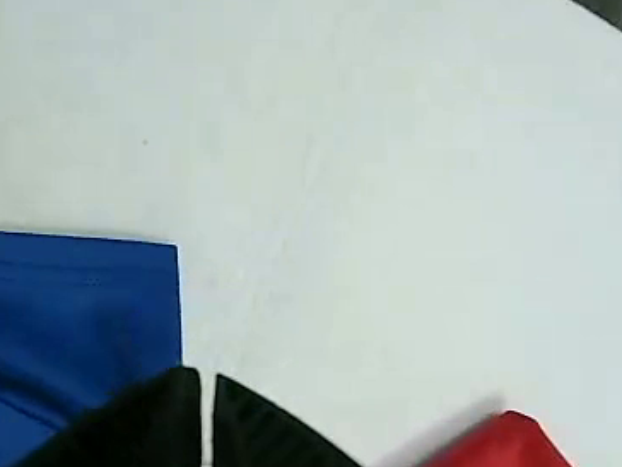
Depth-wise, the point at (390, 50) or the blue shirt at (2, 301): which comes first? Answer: the blue shirt at (2, 301)
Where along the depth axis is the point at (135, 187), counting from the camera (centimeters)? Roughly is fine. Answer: ~29 cm
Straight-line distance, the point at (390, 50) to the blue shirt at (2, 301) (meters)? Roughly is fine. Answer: ~0.19 m
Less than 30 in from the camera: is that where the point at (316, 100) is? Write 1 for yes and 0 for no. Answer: 1
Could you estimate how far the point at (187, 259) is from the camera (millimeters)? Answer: ~295 mm
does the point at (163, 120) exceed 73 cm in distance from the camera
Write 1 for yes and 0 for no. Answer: 0
